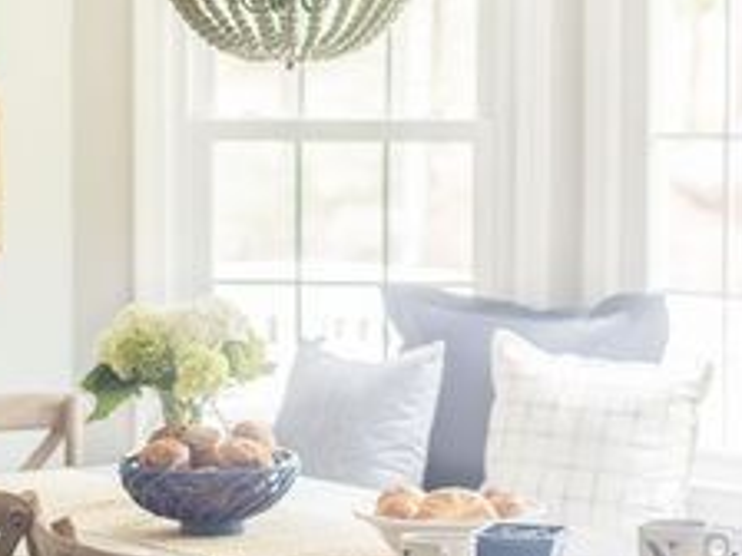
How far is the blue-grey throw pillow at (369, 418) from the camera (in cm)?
556.6
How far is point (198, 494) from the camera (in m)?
4.379
